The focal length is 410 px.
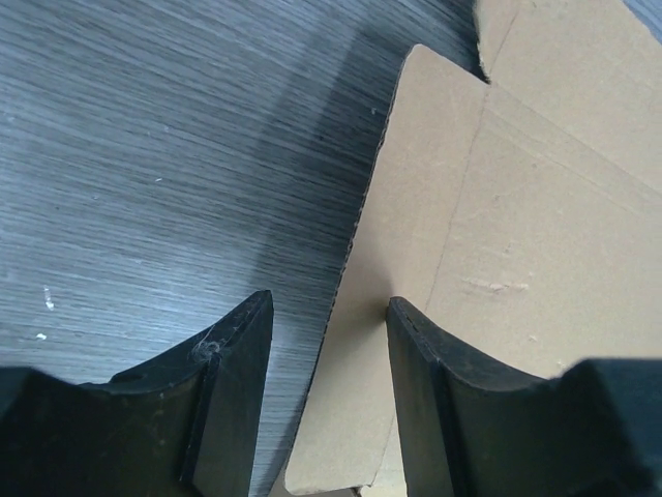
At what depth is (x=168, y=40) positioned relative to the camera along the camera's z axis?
5.31 inches

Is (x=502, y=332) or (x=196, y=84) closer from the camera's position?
(x=196, y=84)

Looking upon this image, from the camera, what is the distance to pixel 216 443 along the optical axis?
0.080 meters

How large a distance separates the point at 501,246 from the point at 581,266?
0.219ft

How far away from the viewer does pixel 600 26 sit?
0.184 m

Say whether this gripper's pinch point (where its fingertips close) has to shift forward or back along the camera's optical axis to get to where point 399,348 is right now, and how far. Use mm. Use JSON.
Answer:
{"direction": "back", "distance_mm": 31}

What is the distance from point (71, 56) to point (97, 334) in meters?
0.106

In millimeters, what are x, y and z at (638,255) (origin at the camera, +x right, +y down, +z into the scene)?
(186, 3, 243)

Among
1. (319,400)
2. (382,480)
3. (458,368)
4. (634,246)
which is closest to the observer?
(458,368)

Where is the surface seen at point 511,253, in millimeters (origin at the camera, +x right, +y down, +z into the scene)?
(88, 1, 198)

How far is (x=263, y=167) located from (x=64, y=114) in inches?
2.72

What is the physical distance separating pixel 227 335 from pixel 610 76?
0.704 ft

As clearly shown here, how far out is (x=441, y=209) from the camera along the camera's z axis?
0.170 m

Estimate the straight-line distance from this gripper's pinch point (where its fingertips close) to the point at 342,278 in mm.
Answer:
10

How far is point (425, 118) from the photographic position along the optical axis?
15.4 cm

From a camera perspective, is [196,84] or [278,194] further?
[278,194]

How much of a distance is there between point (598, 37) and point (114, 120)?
0.692ft

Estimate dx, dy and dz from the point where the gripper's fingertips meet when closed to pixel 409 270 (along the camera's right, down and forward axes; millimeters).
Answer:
(35, -9, 20)

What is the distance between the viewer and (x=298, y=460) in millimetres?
168

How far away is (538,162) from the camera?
19.0 centimetres

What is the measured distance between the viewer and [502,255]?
0.639 ft

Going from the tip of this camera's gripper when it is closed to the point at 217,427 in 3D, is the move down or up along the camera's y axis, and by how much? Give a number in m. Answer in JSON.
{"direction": "down", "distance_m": 0.018}

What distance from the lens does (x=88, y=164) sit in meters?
0.141

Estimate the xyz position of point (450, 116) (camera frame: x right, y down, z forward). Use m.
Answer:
(0.047, -0.053, 0.160)

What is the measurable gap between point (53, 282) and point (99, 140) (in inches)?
2.28

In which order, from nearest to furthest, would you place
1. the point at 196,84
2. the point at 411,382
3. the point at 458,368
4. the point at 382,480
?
the point at 458,368 < the point at 411,382 < the point at 196,84 < the point at 382,480

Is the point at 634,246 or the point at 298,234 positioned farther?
the point at 634,246
